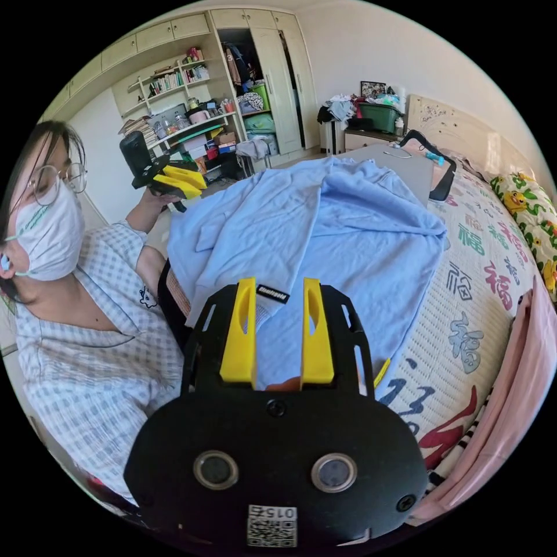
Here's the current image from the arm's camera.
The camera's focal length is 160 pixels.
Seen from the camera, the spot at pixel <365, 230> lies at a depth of 0.262 m.
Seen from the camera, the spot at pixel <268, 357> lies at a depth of 0.173 m.
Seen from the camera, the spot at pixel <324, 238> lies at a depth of 0.267 m.
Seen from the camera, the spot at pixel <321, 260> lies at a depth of 0.241 m.
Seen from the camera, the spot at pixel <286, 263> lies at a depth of 0.243 m.
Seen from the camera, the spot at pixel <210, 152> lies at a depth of 1.596 m.
